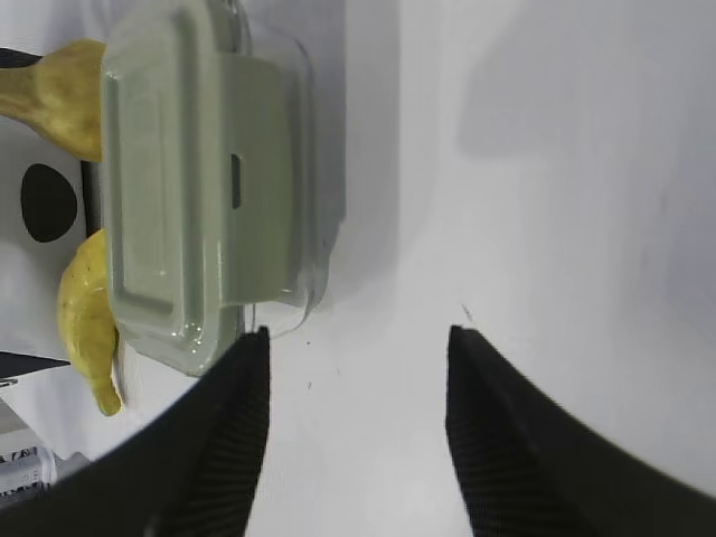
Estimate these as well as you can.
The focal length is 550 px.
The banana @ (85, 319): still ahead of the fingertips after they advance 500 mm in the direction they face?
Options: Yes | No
No
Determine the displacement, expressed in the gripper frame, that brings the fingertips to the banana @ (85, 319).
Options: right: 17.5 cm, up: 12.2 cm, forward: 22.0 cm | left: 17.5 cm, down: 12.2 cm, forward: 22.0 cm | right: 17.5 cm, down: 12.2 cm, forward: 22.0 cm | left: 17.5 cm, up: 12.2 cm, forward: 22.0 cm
left: 17.5 cm, down: 12.2 cm, forward: 22.0 cm
